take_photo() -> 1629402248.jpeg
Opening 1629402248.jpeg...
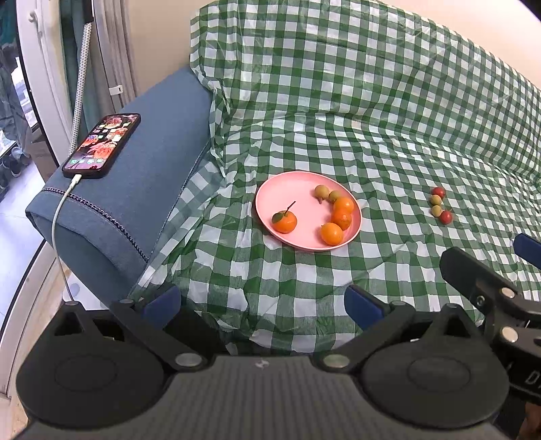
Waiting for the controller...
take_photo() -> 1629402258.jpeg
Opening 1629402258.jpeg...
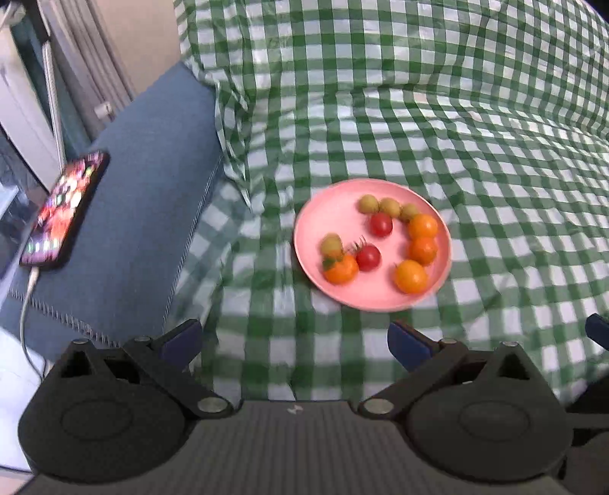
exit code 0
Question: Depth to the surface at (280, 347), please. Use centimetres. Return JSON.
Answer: {"estimate_cm": 29}

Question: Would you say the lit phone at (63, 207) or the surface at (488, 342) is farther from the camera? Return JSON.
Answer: {"estimate": "surface at (488, 342)"}

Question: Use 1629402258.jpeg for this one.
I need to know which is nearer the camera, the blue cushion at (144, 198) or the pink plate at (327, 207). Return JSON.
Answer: {"estimate": "blue cushion"}

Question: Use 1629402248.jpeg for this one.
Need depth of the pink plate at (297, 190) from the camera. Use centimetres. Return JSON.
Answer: {"estimate_cm": 51}

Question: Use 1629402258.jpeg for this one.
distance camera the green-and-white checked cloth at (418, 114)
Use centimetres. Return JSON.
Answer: {"estimate_cm": 51}

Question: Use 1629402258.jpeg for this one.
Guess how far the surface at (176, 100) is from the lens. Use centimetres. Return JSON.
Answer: {"estimate_cm": 37}

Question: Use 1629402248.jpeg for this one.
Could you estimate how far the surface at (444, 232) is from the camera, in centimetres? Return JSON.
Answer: {"estimate_cm": 46}

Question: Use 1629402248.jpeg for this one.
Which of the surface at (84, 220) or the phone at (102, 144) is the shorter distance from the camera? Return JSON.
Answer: {"estimate": "surface at (84, 220)"}

